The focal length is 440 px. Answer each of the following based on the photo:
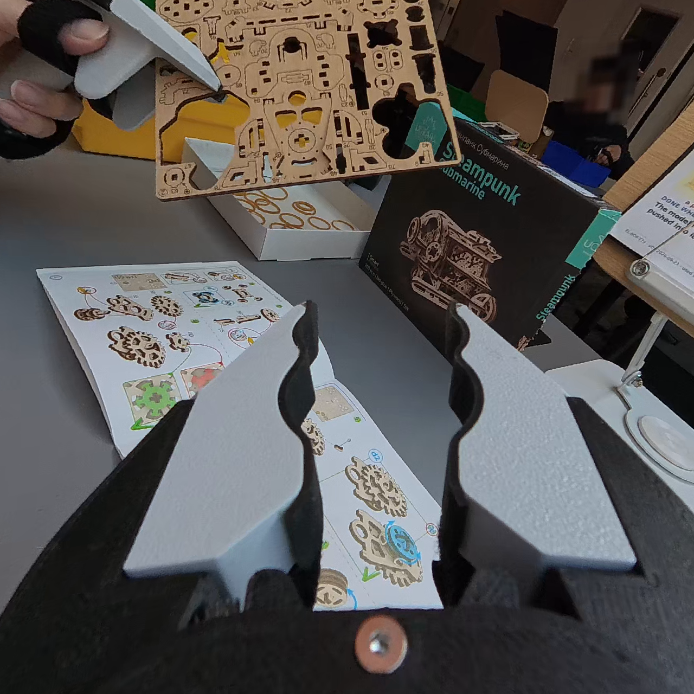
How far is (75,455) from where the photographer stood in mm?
221

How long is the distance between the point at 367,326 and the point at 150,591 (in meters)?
0.331

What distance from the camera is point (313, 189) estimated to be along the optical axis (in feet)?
1.925

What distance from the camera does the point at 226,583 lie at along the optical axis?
2.60 inches

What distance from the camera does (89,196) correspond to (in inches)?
15.53

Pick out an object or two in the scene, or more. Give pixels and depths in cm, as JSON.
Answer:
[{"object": "grey tabletop", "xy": [8, 248], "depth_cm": 31.3}]

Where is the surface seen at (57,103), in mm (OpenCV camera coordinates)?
(-174, -149, 284)

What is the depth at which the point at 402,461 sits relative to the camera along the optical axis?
0.281 metres

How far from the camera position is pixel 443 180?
0.358 m

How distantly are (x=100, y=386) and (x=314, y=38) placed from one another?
0.230m

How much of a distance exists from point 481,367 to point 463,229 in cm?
27.9

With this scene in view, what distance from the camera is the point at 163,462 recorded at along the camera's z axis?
0.269 feet

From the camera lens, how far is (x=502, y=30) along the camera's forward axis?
5.863 ft

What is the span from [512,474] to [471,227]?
0.304m

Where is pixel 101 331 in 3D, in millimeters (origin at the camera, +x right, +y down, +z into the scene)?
(-137, -10, 264)
